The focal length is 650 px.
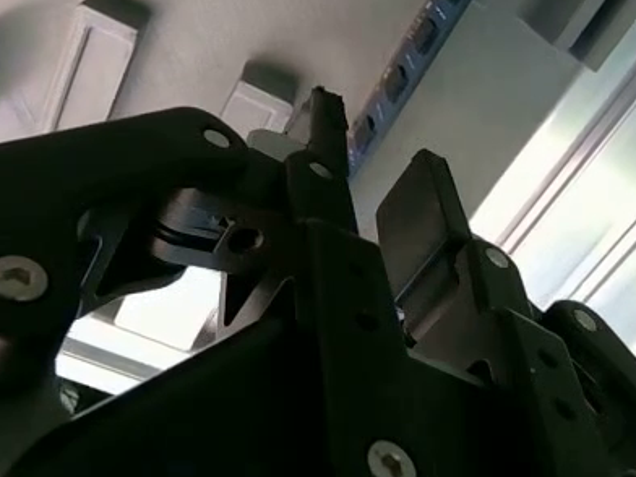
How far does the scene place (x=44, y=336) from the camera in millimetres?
68

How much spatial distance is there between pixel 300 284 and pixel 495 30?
12.6cm

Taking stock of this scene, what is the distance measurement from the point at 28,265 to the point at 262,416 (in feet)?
0.103

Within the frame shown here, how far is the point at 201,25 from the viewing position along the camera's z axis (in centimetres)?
18.1

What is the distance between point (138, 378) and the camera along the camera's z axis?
26.8 cm

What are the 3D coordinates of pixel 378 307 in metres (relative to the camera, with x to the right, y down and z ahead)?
(0.008, 0.009, 0.089)

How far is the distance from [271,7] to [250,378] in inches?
5.10

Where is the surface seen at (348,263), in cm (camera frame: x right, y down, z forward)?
(0.4, 0.4, 9.4)

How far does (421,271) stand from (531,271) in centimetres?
12.0

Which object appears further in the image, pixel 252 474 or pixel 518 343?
pixel 518 343

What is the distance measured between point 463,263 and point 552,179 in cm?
10.9

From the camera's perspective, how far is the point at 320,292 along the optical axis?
0.086 meters

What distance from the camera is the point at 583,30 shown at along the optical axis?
165 mm

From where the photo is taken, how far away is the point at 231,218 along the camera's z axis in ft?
0.359

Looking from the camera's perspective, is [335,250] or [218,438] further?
[335,250]

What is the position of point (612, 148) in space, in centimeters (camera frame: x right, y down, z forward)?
(9.8, -3.0, 21.1)

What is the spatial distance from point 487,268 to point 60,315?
7.9 cm

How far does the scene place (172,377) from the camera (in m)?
0.074

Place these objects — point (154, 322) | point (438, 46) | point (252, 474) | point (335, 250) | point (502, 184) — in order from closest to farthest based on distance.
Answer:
point (252, 474) → point (335, 250) → point (438, 46) → point (502, 184) → point (154, 322)

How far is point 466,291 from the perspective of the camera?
117mm

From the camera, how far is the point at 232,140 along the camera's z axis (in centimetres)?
11.5

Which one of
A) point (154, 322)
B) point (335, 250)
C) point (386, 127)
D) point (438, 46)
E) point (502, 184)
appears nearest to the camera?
point (335, 250)

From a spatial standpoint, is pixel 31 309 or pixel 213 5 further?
pixel 213 5
